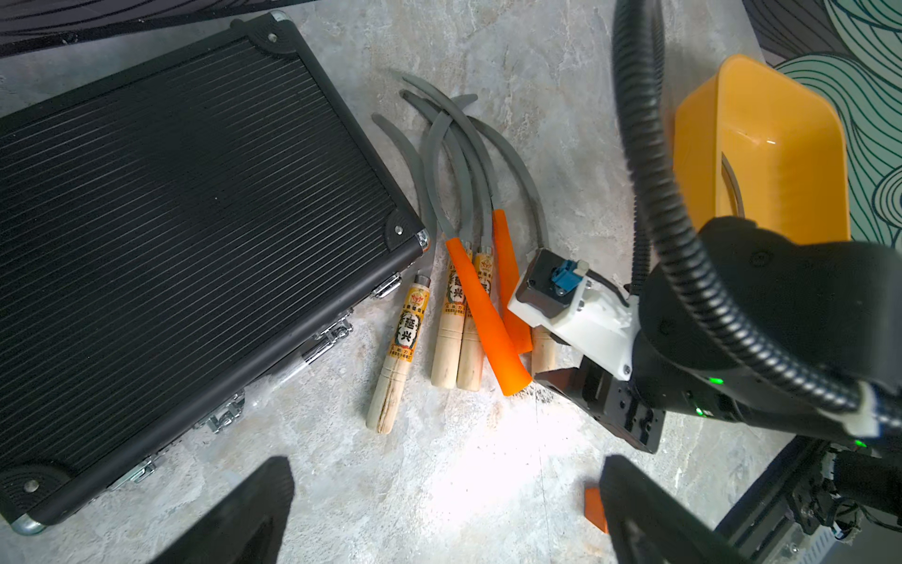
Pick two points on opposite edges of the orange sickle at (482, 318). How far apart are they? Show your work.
True span ≈ 13.2 cm
Edges: (449, 253), (519, 390)
Apparent span = √((519 − 449)² + (390 − 253)²) = 154 px
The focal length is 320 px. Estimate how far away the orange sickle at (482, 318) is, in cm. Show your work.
Depth = focal length × true span ÷ apparent span = 320 × 13.2 ÷ 154 = 27.4 cm
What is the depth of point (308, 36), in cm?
30.7
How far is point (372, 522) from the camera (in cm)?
28.4
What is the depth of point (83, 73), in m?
0.25
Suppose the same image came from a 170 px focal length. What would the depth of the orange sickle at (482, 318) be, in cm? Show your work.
Depth = focal length × true span ÷ apparent span = 170 × 13.2 ÷ 154 = 14.6 cm
